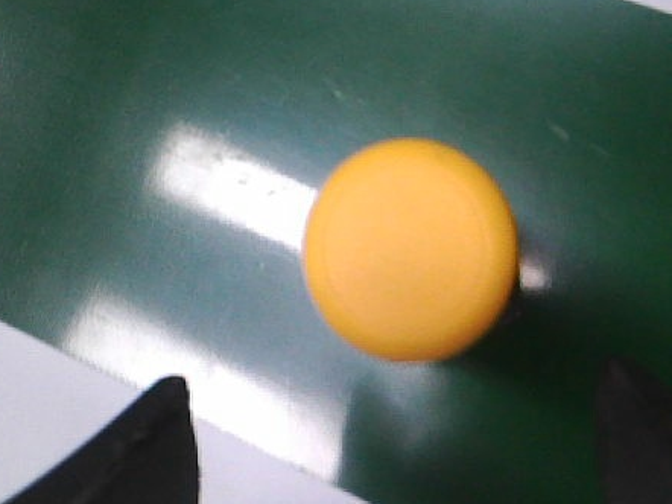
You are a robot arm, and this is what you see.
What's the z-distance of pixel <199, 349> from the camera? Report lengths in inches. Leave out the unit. 8.4
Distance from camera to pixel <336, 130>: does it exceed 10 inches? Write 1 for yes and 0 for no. 0
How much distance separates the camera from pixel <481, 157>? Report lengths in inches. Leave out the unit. 7.9
